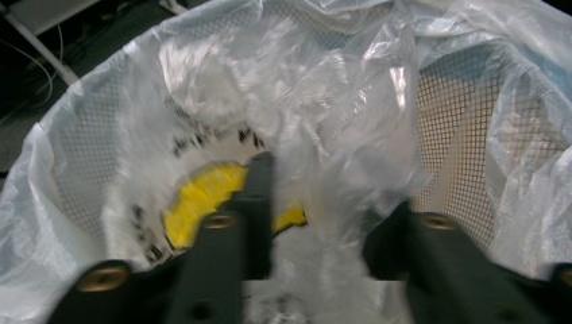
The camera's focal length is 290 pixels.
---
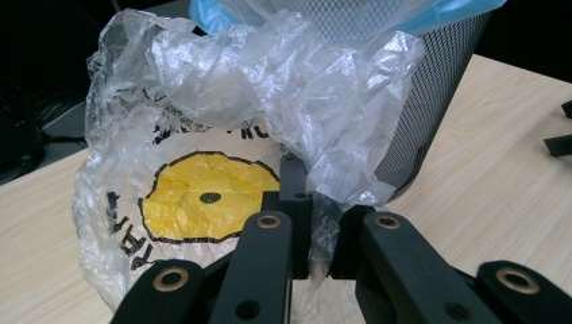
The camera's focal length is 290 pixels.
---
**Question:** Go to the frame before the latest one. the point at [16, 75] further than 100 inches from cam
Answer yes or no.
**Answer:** no

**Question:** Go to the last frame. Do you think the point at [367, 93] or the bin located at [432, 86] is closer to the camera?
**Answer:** the point at [367, 93]

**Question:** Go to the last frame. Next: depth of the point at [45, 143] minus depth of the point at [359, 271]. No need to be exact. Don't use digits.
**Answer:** fifty-seven inches

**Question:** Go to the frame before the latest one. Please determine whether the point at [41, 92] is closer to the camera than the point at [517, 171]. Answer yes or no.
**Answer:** no

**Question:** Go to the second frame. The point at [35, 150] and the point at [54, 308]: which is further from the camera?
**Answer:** the point at [35, 150]

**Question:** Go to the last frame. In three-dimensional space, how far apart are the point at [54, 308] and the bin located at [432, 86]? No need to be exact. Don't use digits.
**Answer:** sixteen inches

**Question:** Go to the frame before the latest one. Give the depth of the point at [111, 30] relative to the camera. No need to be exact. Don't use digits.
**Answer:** seventy inches

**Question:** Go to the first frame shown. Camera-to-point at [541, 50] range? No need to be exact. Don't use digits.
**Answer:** five inches

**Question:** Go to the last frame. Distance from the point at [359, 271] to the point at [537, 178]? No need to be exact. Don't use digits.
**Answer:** fifteen inches

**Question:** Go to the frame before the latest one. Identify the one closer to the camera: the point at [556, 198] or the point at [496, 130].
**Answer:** the point at [556, 198]

